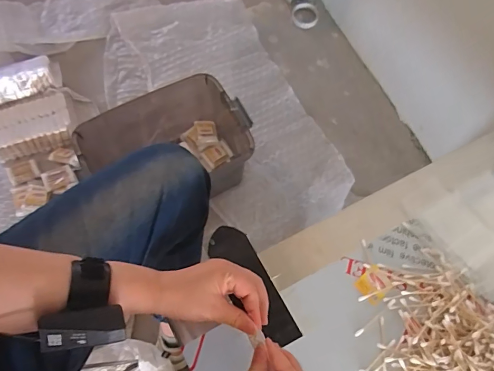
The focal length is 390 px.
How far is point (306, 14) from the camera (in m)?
1.260
